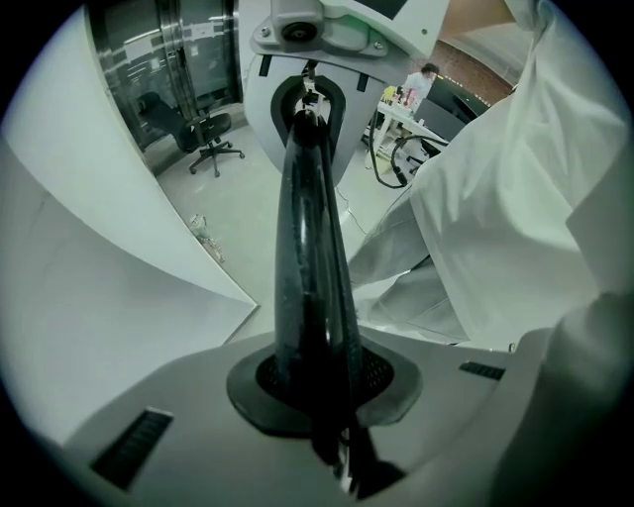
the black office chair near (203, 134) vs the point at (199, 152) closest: The black office chair near (203, 134)
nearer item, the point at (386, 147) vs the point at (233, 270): The point at (233, 270)
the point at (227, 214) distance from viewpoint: 120.0 cm
